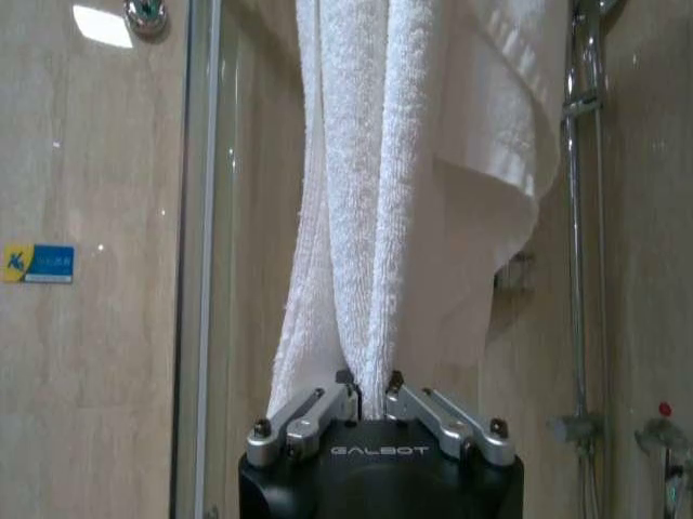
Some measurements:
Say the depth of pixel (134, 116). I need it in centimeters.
About 82.4 centimeters.
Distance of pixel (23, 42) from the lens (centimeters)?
The depth is 76.5 centimeters.
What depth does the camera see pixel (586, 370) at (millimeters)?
It's 759 millimeters away.
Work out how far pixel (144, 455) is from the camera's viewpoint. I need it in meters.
Looks like 0.789 meters.
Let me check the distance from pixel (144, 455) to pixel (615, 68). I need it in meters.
It's about 1.190 meters.
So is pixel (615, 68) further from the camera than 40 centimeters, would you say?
Yes.
